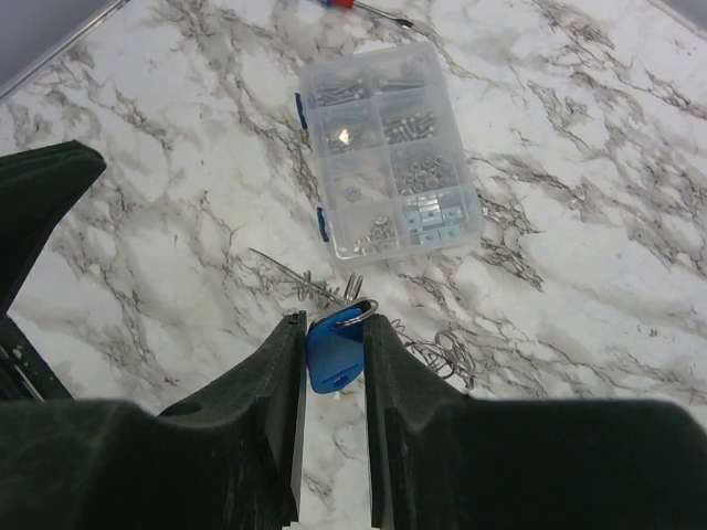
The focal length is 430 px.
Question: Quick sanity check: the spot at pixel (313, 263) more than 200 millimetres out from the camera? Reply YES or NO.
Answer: YES

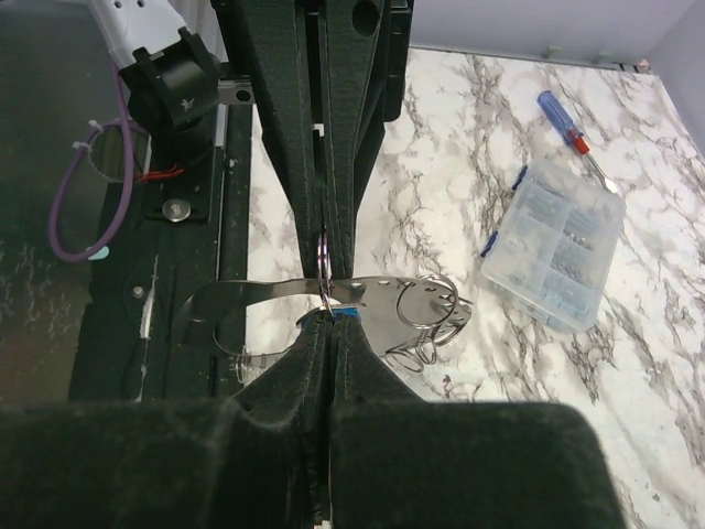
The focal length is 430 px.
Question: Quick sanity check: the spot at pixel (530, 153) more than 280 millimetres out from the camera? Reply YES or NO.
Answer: YES

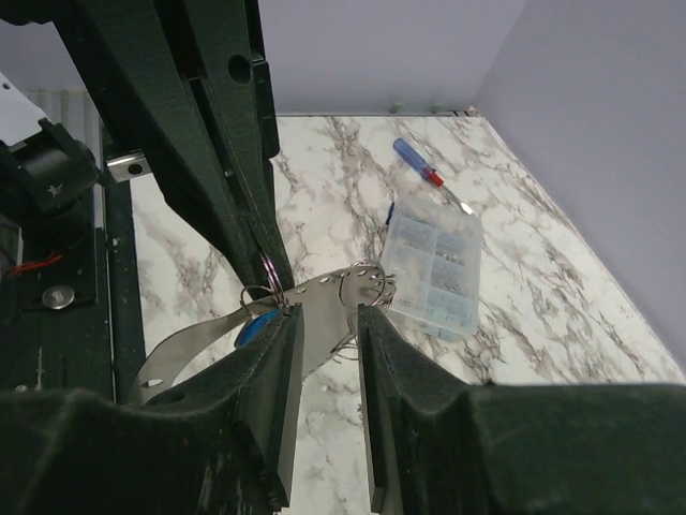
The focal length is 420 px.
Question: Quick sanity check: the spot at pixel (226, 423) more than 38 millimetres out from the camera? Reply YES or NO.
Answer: YES

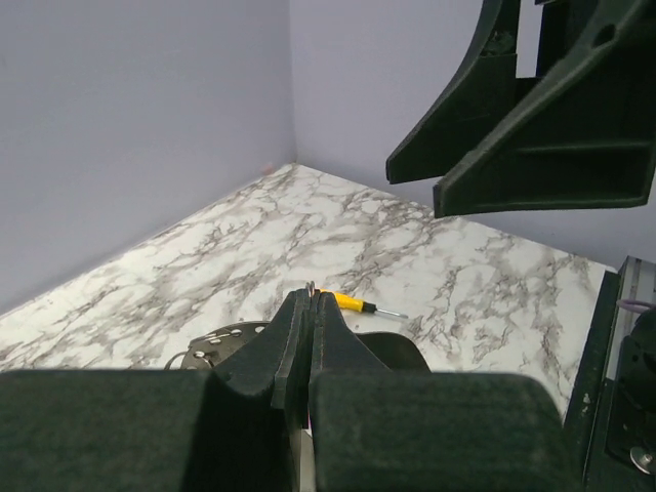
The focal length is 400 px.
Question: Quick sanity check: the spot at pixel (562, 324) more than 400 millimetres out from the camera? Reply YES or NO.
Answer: YES

